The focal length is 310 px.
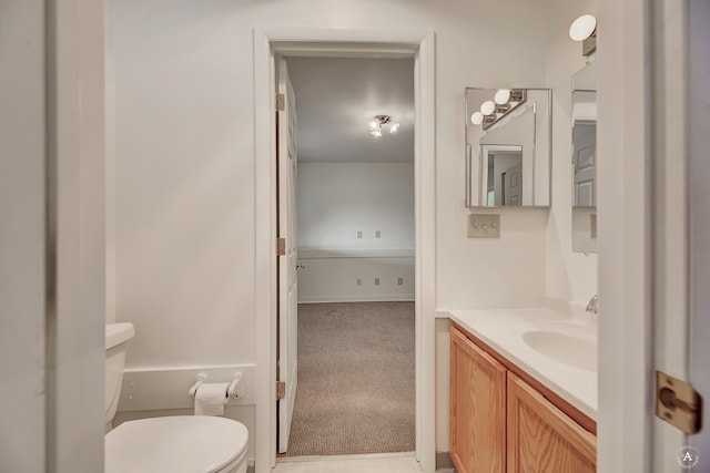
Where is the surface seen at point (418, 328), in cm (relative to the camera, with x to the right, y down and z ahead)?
(32, 46, 155)

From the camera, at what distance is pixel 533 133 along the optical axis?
5.09ft

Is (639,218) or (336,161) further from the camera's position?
(336,161)

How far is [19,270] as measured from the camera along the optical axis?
308mm

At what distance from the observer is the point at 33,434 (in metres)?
0.31

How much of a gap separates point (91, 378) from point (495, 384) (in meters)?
1.12

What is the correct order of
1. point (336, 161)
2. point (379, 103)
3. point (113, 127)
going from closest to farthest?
point (113, 127), point (379, 103), point (336, 161)

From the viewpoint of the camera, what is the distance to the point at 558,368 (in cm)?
85

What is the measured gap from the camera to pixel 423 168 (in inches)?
59.6

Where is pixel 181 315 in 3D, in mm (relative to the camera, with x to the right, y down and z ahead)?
(-813, 369, 1470)

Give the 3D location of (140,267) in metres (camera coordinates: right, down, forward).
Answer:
(-0.99, 0.14, 1.45)

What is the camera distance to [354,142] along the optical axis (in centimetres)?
406

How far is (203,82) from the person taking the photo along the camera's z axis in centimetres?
146

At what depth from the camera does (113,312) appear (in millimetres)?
1434

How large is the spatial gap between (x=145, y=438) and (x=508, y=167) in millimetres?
1883

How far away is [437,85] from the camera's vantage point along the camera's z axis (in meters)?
1.52

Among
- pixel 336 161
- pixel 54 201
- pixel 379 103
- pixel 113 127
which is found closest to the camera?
pixel 54 201

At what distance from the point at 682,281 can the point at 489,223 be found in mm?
1273

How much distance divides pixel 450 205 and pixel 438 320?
0.57m

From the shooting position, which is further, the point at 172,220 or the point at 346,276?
the point at 346,276

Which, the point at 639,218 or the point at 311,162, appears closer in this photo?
the point at 639,218

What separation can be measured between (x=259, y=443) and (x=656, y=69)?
1.78 meters

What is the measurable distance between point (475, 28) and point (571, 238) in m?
1.11
